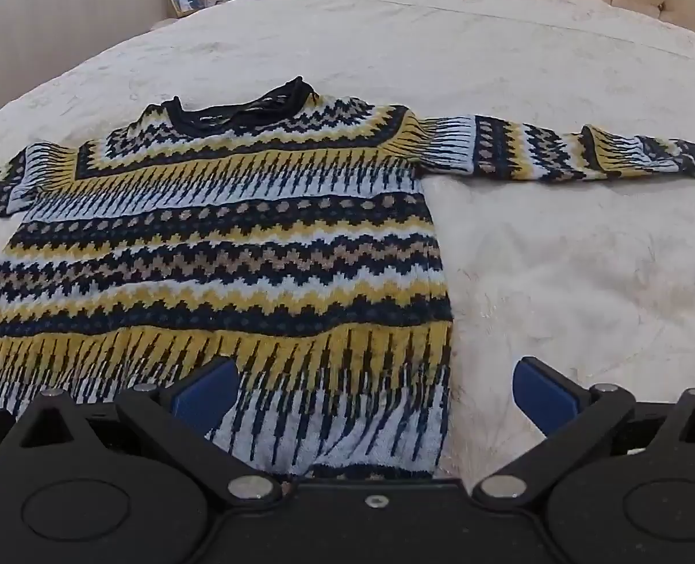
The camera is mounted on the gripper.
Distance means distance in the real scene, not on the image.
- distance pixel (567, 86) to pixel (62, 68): 153.4cm
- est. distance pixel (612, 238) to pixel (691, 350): 10.6cm
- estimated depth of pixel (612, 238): 26.3cm
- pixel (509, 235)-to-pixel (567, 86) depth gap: 23.7cm
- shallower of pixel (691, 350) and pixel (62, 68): pixel (691, 350)
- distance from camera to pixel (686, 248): 24.4cm
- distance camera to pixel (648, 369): 18.4cm
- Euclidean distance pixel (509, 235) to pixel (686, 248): 14.3cm
